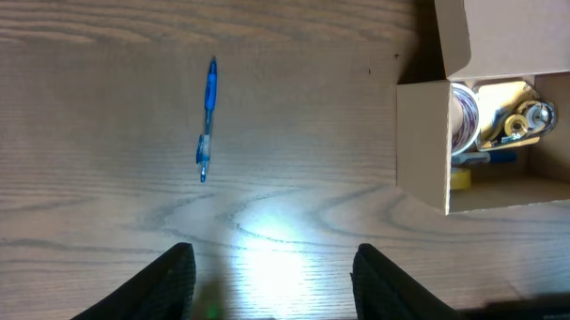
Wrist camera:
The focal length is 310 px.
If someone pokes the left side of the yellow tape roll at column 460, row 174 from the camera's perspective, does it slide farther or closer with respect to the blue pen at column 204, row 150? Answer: farther
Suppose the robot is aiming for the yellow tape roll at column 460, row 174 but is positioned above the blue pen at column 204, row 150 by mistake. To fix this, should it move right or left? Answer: right
